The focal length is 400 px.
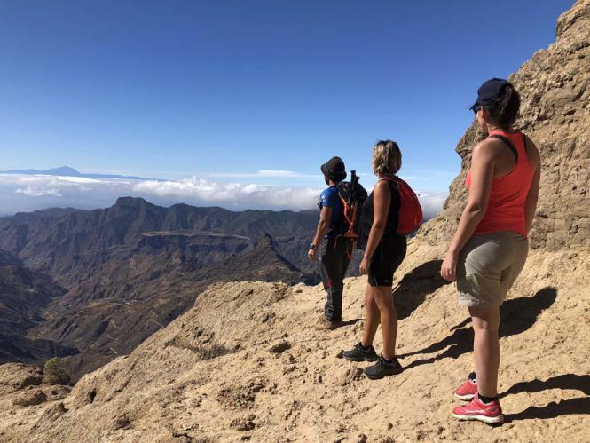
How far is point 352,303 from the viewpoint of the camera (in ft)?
35.4

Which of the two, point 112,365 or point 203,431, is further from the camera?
point 112,365

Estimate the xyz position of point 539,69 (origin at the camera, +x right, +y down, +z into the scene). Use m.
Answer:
(5.57, -3.45, 9.37)

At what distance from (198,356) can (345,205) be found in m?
7.38

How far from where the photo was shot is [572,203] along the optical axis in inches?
308

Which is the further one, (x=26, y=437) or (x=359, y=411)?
(x=26, y=437)

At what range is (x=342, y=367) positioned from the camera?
6910mm

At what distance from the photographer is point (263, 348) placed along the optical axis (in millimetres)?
9037

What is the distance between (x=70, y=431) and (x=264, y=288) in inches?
316

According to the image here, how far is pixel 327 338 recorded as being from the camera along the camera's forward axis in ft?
28.8

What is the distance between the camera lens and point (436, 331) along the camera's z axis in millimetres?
7436

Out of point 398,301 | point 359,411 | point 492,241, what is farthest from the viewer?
point 398,301

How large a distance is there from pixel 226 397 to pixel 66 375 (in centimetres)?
2078

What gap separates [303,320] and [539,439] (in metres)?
7.60

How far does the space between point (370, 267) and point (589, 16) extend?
812 cm

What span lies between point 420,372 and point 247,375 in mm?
3295

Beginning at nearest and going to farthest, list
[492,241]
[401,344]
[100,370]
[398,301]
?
[492,241]
[401,344]
[398,301]
[100,370]

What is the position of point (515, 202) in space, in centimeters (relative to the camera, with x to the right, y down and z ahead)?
(229, -19, 428)

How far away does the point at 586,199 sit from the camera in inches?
302

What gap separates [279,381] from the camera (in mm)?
7210

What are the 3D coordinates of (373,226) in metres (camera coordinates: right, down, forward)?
(1.08, 0.07, 5.62)

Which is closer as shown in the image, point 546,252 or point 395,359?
point 395,359

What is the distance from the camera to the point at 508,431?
169 inches
